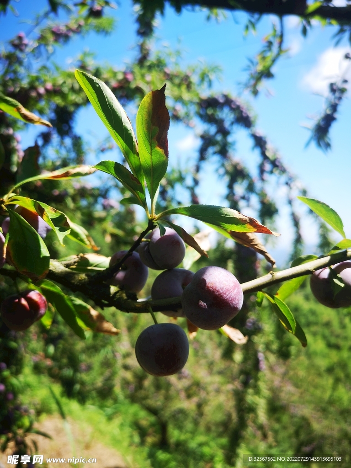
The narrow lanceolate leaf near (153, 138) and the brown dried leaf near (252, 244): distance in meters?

0.079 meters

